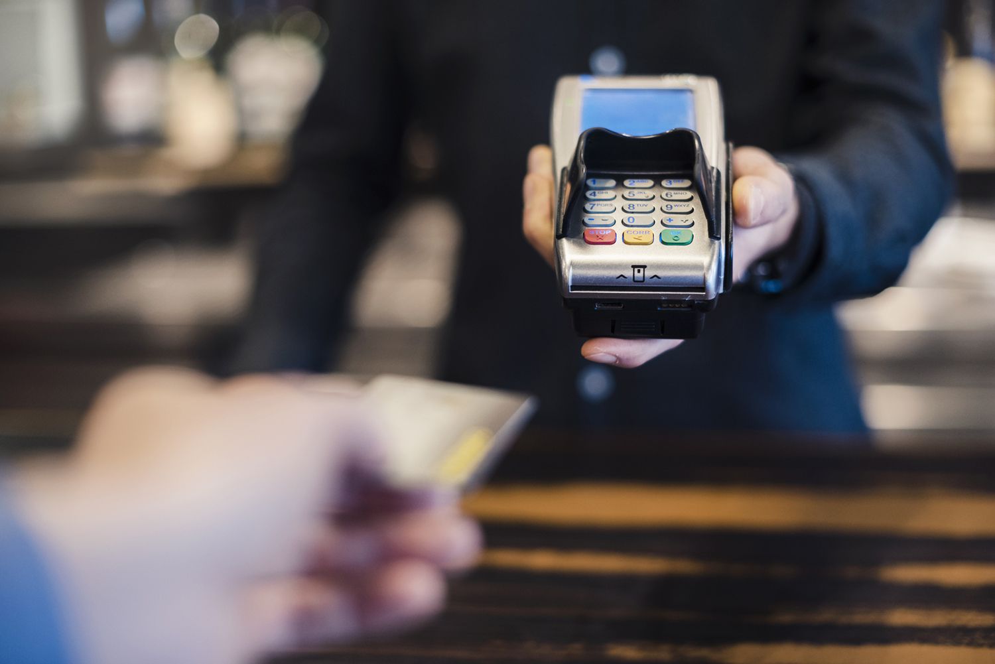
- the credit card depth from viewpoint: 23.5 inches.
